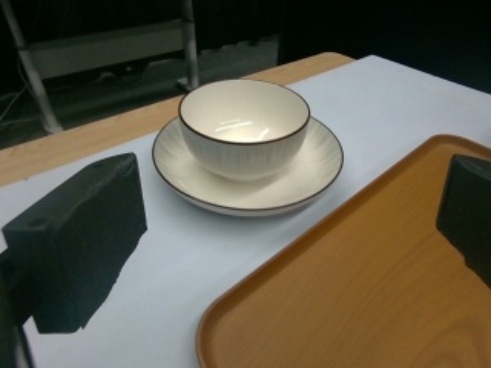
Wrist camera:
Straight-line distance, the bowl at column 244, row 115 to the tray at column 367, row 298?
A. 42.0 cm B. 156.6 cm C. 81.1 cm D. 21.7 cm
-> D
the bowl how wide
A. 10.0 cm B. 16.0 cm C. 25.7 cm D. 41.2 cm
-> A
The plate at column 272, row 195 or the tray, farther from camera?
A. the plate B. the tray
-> A
